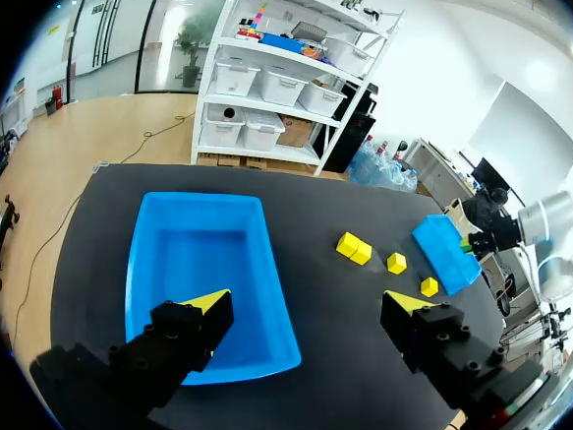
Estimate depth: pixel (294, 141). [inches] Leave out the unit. 68.9
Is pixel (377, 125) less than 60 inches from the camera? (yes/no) no
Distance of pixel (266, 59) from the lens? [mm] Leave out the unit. 1353
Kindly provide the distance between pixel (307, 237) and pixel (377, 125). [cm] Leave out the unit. 221.5
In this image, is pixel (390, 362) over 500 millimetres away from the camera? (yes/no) no
